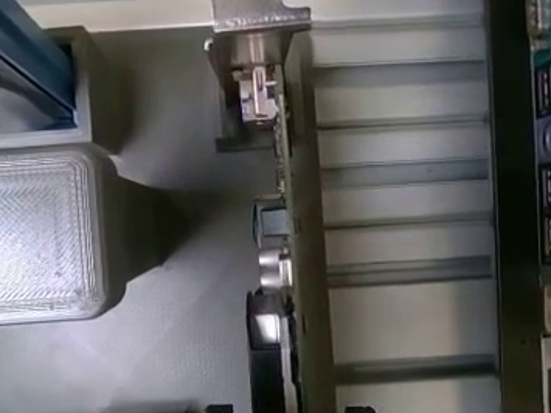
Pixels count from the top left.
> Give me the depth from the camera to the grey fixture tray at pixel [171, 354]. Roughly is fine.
24 cm
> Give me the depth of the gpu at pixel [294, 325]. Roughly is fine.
16 cm
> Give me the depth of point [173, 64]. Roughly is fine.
24 cm
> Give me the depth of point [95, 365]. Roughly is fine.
23 cm
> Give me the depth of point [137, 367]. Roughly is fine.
23 cm
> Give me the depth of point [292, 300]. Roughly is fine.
16 cm
